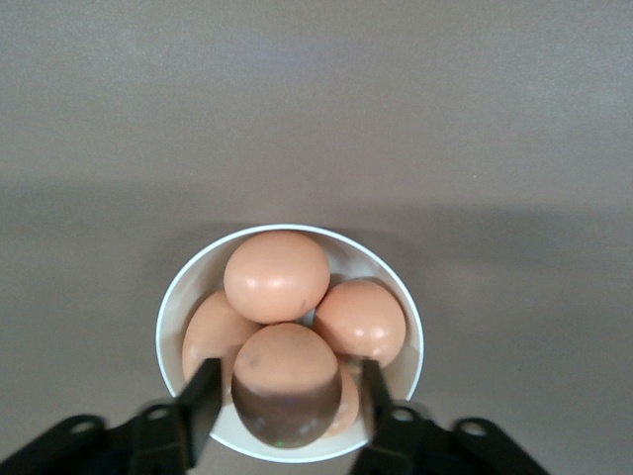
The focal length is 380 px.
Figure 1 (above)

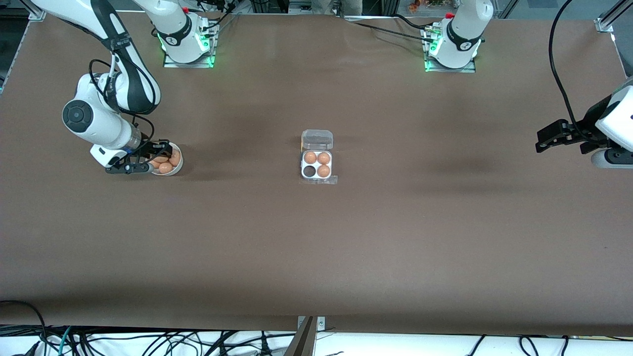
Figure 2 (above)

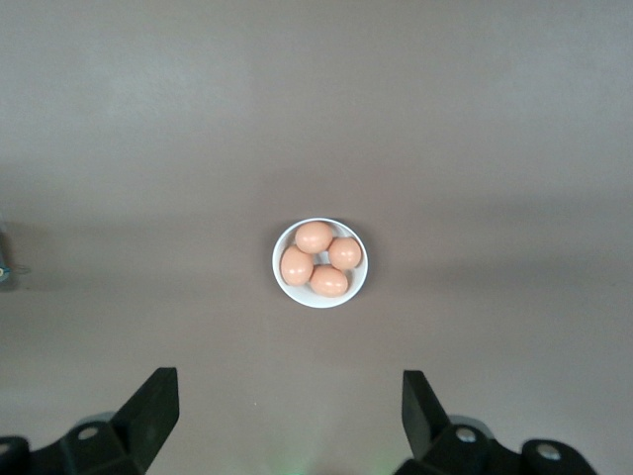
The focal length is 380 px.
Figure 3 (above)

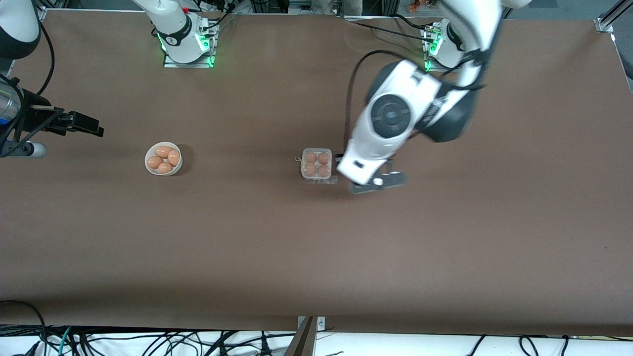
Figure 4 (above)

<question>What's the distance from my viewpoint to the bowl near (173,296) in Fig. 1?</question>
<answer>17.1 centimetres</answer>
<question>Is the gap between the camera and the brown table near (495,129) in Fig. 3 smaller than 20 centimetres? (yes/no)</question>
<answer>No</answer>
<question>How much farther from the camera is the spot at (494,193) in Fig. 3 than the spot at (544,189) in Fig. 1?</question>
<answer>29.2 centimetres</answer>
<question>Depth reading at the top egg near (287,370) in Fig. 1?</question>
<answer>14.0 centimetres</answer>
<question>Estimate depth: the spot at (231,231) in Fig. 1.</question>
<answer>20.6 centimetres</answer>
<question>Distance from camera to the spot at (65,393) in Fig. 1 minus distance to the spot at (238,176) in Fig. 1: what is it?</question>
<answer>3.6 centimetres</answer>
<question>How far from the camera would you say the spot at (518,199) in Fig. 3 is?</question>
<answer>48.9 centimetres</answer>
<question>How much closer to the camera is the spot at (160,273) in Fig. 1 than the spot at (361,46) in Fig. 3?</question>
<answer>23.7 centimetres</answer>
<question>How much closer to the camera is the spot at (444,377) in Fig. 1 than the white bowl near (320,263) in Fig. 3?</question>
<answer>28.5 centimetres</answer>
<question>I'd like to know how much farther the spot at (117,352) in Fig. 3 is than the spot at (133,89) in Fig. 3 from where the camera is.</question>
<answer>11.5 centimetres</answer>
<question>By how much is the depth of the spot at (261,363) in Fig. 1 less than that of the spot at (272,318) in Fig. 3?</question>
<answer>42.0 centimetres</answer>
